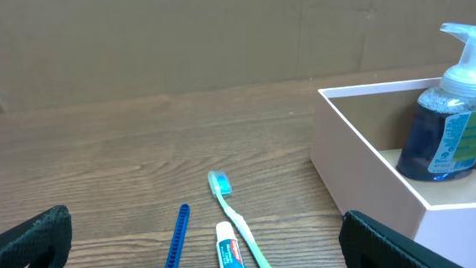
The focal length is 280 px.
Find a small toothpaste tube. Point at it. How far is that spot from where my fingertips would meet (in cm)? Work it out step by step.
Where the fingertips would meet: at (205, 220), depth ~ 9.5 cm
Small toothpaste tube: at (230, 261), depth ~ 23.6 cm
Forward = object depth - fingertip depth = 23.6 - 9.5 = 14.1 cm
Right of the fingertips ~ 2.0 cm
Down from the fingertips ~ 8.6 cm
Total distance = sqrt(forward**2 + right**2 + down**2) = sqrt(14.1**2 + 2.0**2 + 8.6**2) = 16.6 cm
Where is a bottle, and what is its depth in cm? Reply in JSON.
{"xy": [440, 152], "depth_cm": 29.5}
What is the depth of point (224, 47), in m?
0.568
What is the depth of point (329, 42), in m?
0.583
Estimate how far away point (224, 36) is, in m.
0.558
